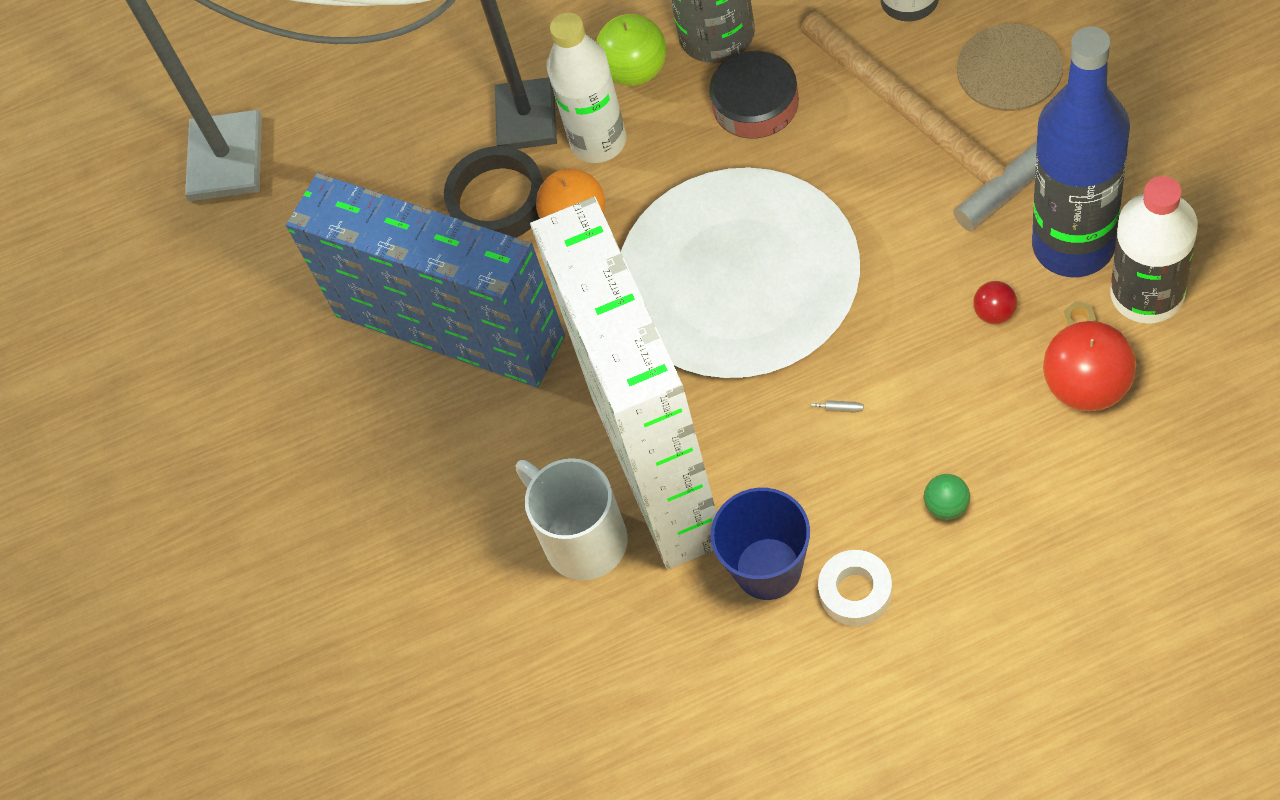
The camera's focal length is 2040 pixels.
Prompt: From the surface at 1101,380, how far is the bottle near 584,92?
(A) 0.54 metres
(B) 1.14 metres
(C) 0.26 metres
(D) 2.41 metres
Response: (A)

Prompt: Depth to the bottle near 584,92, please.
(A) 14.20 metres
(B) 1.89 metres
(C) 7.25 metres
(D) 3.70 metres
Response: (B)

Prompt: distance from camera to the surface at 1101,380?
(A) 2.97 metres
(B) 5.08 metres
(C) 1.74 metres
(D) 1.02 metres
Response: (C)

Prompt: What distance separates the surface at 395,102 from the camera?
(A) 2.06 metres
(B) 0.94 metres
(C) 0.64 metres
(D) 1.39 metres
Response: (A)

